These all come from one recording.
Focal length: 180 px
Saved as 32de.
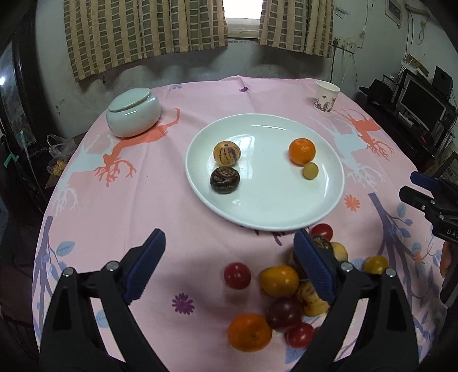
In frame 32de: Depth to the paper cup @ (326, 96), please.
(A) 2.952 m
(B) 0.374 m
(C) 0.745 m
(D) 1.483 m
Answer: B
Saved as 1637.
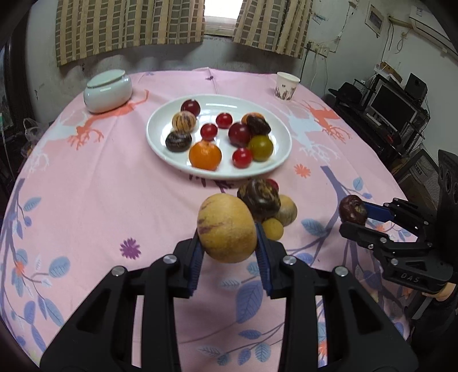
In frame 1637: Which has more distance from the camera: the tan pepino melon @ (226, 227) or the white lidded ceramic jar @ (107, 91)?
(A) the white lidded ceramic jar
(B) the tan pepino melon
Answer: A
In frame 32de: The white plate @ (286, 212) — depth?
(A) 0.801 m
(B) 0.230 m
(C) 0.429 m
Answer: B
